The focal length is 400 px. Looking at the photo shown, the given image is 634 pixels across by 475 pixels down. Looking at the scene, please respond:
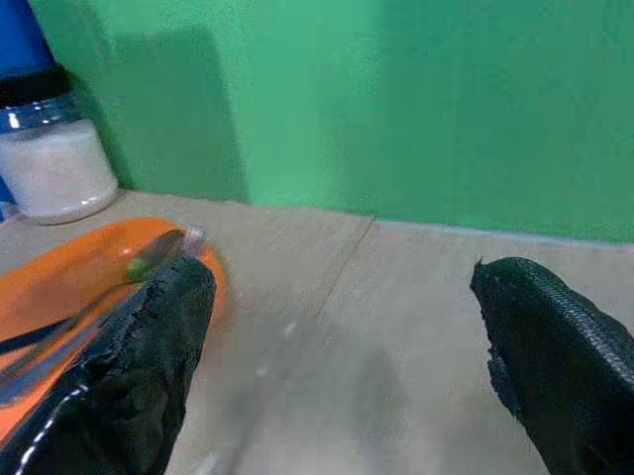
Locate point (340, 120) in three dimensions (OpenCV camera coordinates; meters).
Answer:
(0.021, -0.103, 0.363)

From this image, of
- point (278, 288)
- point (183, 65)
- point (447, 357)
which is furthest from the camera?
point (183, 65)

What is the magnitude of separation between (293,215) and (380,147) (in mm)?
118

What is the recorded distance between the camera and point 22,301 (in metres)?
0.33

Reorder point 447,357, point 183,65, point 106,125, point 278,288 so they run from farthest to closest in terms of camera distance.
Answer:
point 106,125
point 183,65
point 278,288
point 447,357

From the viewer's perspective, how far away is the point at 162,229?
40.0 centimetres

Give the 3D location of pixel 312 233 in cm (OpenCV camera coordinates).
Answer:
(-0.4, -0.1, 39.2)

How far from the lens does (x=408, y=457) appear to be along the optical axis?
0.678 ft

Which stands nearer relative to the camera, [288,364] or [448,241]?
[288,364]

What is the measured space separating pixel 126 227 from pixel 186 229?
74mm

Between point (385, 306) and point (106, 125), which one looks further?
point (106, 125)

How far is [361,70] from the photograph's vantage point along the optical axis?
33.2 centimetres

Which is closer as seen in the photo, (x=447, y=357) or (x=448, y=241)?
(x=447, y=357)

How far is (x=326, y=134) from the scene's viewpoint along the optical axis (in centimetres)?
37.6

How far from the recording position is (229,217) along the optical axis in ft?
1.43

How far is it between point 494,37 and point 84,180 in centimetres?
44.2

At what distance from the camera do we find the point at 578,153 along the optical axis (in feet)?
0.98

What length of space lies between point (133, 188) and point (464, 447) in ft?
1.60

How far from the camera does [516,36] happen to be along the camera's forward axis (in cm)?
27.6

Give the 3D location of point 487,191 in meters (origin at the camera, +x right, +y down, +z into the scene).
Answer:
(0.146, -0.036, 0.342)

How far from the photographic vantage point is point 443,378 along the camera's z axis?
0.797ft

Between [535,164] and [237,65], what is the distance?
275 millimetres

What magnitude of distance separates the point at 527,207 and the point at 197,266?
0.32 meters
